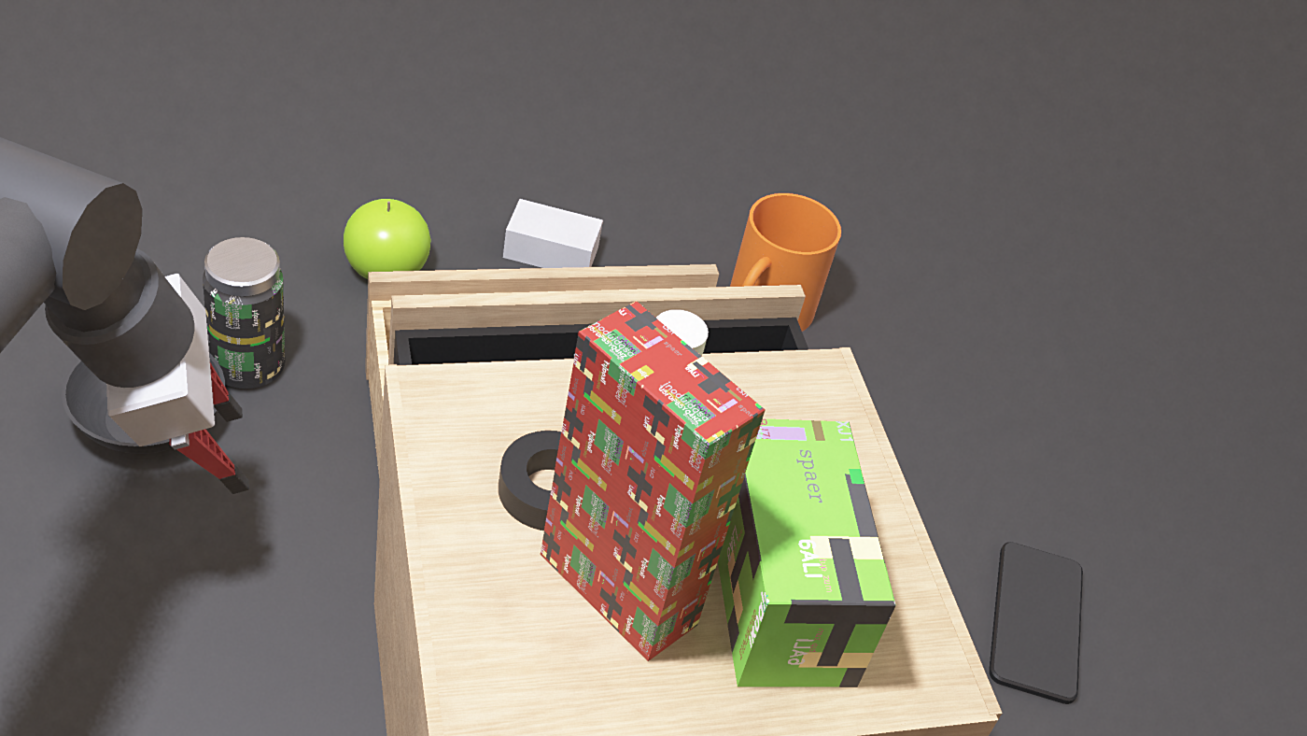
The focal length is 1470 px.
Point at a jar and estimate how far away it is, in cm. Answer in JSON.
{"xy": [245, 311], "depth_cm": 116.5}
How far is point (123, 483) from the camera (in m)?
1.147
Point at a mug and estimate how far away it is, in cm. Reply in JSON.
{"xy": [792, 233], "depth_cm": 140.1}
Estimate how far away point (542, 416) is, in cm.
91.7
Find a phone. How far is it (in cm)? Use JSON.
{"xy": [1037, 623], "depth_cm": 118.4}
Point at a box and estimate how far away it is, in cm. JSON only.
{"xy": [804, 561], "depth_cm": 76.8}
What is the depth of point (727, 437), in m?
0.687
